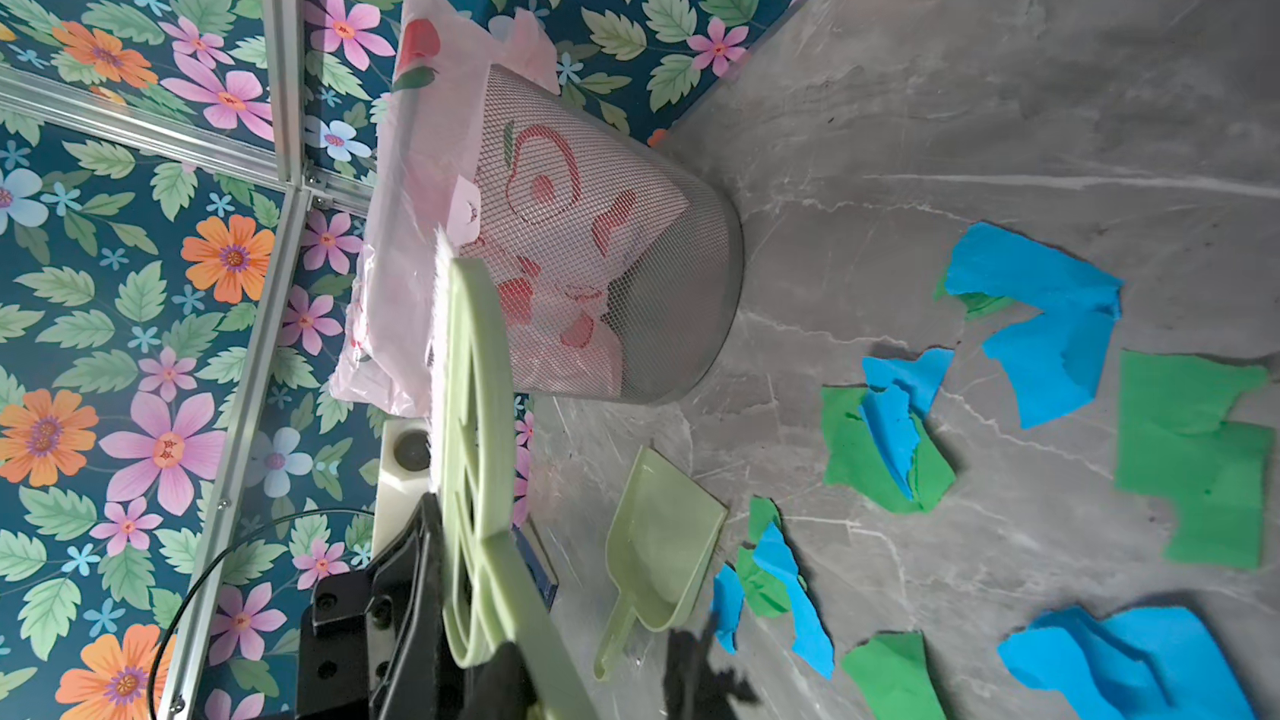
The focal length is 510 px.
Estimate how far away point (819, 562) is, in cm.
32.0
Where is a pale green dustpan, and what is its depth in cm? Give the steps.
Pixel: (669, 516)
Opposite edges: (617, 659), (685, 475)
Apparent size = √((685 − 617)² + (659 − 475)²) = 196 px
Actual size ≈ 18.8 cm
Distance = focal length × actual size / apparent size = 510 × 18.8 / 196 = 48.9 cm
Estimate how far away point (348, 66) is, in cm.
57.0
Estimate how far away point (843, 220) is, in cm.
34.8
